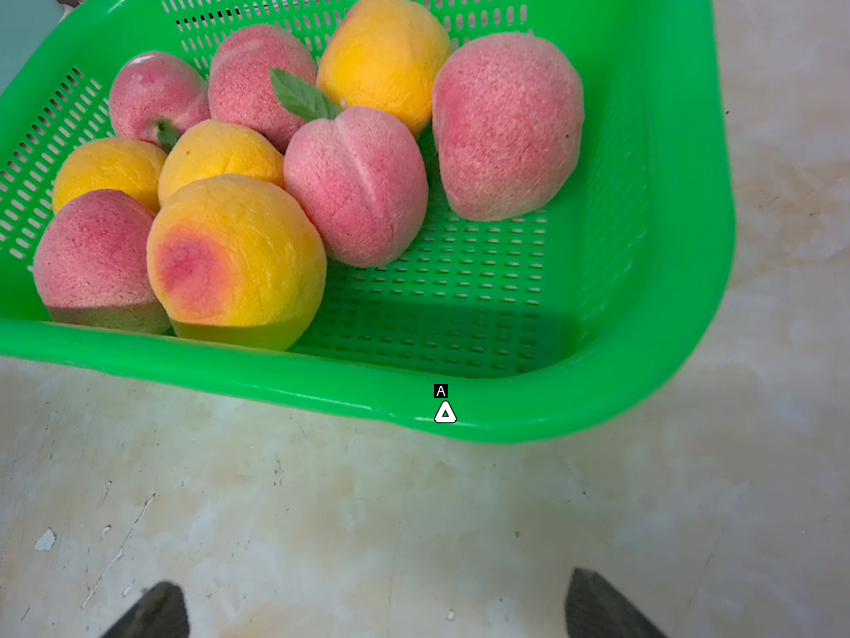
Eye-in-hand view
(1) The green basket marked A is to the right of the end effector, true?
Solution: yes
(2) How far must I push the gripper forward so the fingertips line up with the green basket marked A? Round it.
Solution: The axial distance from the jaws to the green basket marked A is 5 centimeters.
